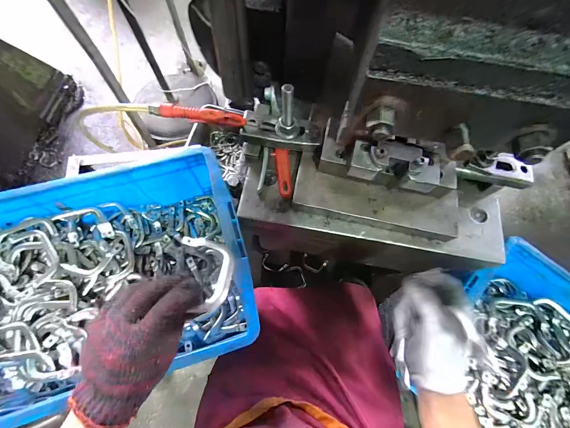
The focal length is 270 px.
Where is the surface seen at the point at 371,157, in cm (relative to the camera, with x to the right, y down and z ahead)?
(12.0, -7.8, 36.6)

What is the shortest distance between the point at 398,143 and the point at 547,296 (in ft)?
1.671

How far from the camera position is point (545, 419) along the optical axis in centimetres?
47.8

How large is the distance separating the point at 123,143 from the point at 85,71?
20.99 inches

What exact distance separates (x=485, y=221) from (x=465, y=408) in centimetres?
30.8

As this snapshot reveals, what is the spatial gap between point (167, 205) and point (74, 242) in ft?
0.583

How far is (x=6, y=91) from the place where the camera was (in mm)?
1207

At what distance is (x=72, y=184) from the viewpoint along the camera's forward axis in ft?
1.558

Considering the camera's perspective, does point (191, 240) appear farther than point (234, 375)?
No

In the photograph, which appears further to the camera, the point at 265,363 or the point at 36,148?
the point at 36,148

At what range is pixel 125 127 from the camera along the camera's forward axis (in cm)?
111.7

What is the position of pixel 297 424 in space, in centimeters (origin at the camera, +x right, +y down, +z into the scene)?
(1.8, 31.7, 40.0)

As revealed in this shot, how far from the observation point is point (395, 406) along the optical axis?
1.457 feet

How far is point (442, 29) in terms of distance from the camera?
0.613 feet

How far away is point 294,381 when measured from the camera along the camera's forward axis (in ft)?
1.603

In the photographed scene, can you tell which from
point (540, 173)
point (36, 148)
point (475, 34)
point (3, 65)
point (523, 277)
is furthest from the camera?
point (540, 173)

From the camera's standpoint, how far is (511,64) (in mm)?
192

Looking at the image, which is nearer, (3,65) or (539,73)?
(539,73)

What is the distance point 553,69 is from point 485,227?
0.324m

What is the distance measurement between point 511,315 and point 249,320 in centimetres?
55.6

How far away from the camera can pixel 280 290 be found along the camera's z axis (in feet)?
2.427

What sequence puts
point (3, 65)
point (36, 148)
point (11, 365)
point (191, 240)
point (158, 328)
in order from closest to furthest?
1. point (158, 328)
2. point (191, 240)
3. point (11, 365)
4. point (3, 65)
5. point (36, 148)

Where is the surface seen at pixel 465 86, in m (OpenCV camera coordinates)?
(0.142, -0.101, 0.209)
